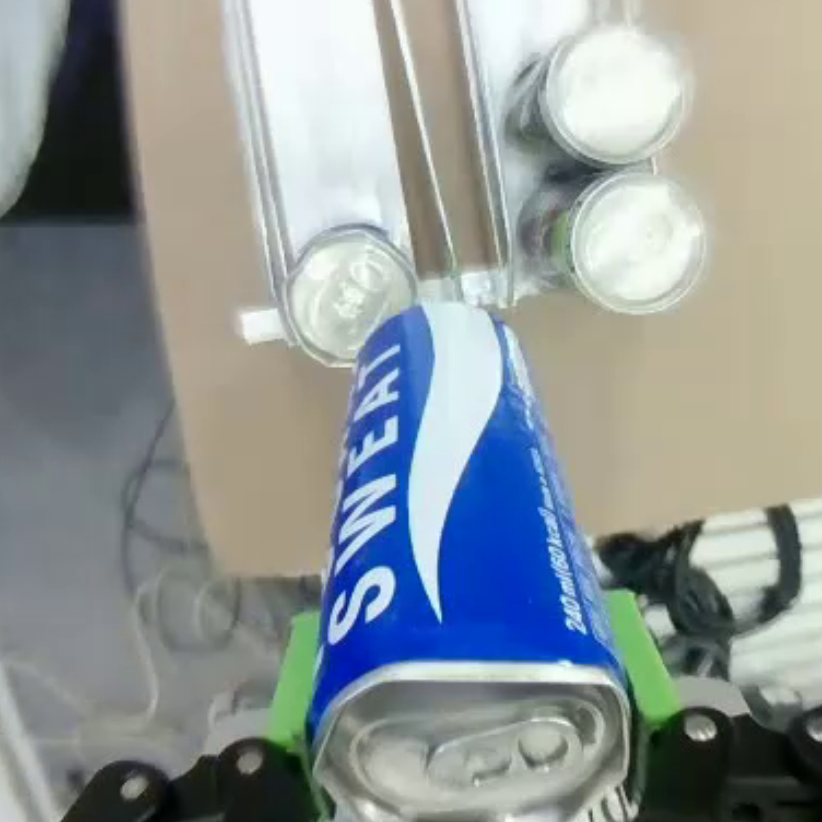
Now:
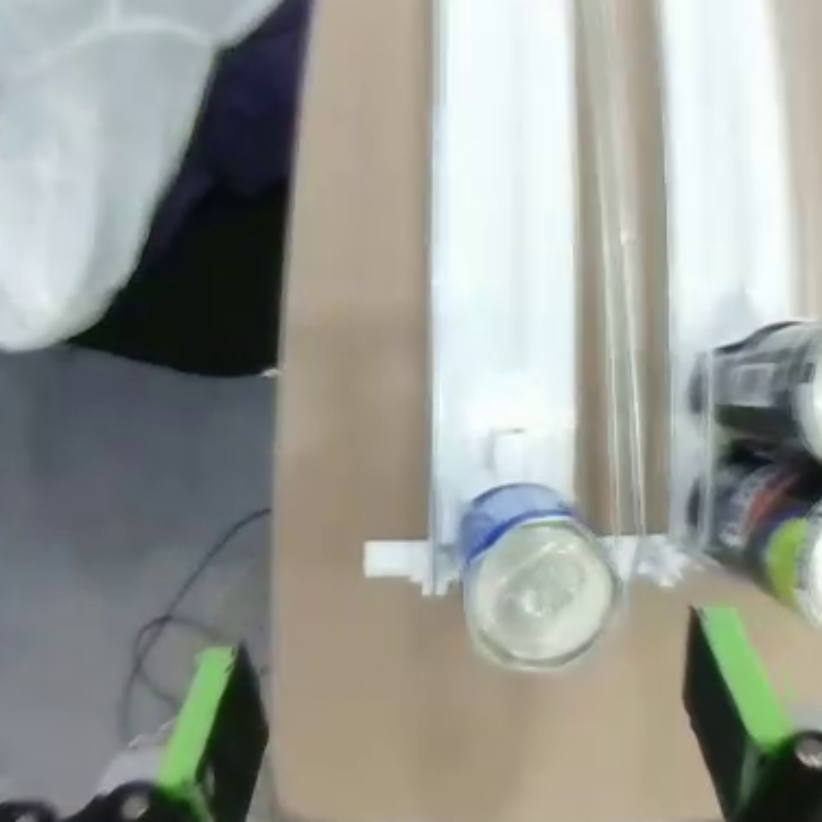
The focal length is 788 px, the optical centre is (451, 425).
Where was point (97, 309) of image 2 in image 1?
[15, 182]
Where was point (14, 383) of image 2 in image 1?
out of view
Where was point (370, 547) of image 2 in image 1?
[246, 317]
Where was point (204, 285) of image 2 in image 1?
[108, 138]
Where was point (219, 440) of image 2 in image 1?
hidden
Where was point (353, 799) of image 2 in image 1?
[274, 554]
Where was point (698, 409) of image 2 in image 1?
[516, 145]
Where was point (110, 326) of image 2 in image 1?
[31, 196]
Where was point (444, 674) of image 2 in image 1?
[329, 423]
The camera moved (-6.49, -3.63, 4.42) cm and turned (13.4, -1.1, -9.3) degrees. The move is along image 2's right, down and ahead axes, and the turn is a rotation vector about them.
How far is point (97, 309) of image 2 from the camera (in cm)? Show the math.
Same point in image 1: (15, 182)
Lens distortion: too large to triangulate
Estimated depth ≈ 81.5 cm
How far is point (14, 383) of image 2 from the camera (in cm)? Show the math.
Same point in image 1: out of view, so can't triangulate
Estimated depth ≈ 130.2 cm
